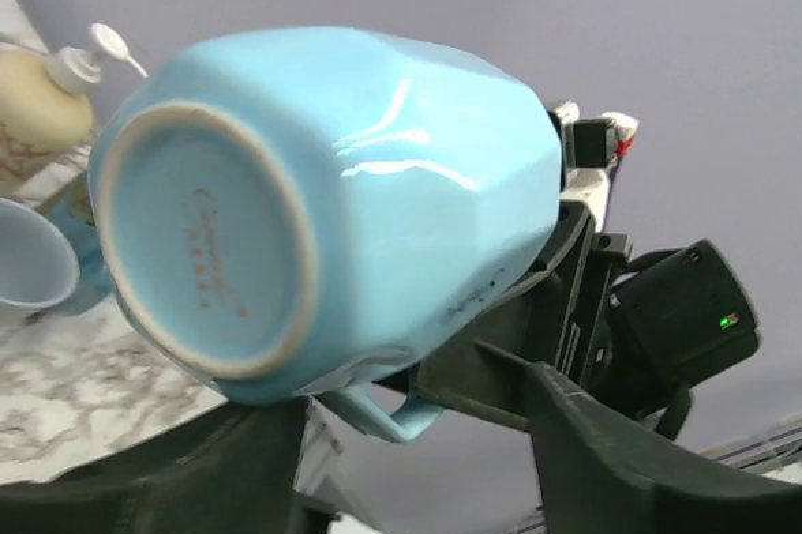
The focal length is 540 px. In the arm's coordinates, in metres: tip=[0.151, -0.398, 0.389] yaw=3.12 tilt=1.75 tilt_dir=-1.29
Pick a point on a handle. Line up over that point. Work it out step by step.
Handle: pixel (349, 403)
Spot straight below the gripper: (360, 403)
Gap right in the picture ≈ -0.008 m
Gap up in the picture ≈ -0.009 m
Picture right, in the arm's axes = (cos(yaw), sin(yaw)) = (cos(3.12), sin(3.12)) = (-1.000, 0.022)
Picture up, in the arm's axes = (-sin(yaw), cos(yaw)) = (-0.022, -1.000)
Move = gap right × picture right + gap up × picture up = -0.008 × (-1.000, 0.022) + (-0.009) × (-0.022, -1.000) = (0.008, 0.009) m
Target = tip + move = (0.151, -0.398) + (0.008, 0.009) = (0.159, -0.389) m
Length of the move = √(0.008² + 0.009²) = 0.012 m
Lined up before moving (within 0.02 m)? 0.012 < 0.02, so yes
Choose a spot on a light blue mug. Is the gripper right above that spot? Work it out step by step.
Light blue mug: pixel (317, 196)
Spot straight below the gripper: (360, 403)
Gap right in the picture ≈ -0.062 m
Gap up in the picture ≈ -0.044 m, ignoring height (the point only appears above the landing spot because of the viewpoint)
Picture right, in the arm's axes = (cos(yaw), sin(yaw)) = (cos(3.12), sin(3.12)) = (-1.000, 0.022)
Picture up, in the arm's axes = (-sin(yaw), cos(yaw)) = (-0.022, -1.000)
Move = gap right × picture right + gap up × picture up = -0.062 × (-1.000, 0.022) + (-0.044) × (-0.022, -1.000) = (0.063, 0.043) m
Target = tip + move = (0.151, -0.398) + (0.063, 0.043) = (0.214, -0.355) m
Length of the move = √(0.063² + 0.043²) = 0.076 m
Lined up (within 0.02 m)? 0.076 ≥ 0.02, so no
